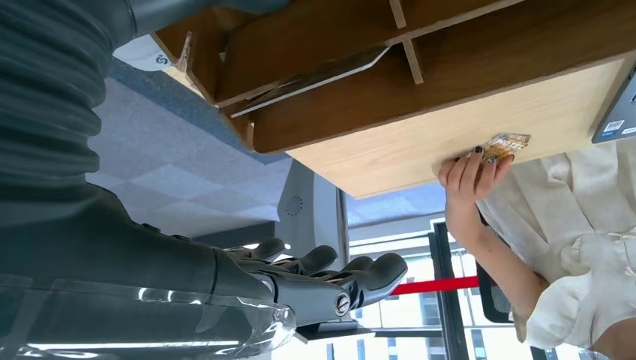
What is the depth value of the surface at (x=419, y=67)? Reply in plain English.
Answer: The surface at (x=419, y=67) is at a depth of 0.130 m.
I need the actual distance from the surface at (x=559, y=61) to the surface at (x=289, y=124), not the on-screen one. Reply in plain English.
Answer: Taking depth into account, the surface at (x=559, y=61) and the surface at (x=289, y=124) are 0.115 m apart.
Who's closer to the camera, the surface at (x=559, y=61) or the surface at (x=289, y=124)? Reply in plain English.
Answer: Of the surface at (x=559, y=61) and the surface at (x=289, y=124), the lower depth value goes to the surface at (x=559, y=61).
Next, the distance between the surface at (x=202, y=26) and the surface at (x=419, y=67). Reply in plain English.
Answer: The actual distance between the surface at (x=202, y=26) and the surface at (x=419, y=67) is close to 0.110 m.
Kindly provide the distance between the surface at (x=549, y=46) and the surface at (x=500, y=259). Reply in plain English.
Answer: The actual distance between the surface at (x=549, y=46) and the surface at (x=500, y=259) is close to 0.556 m.
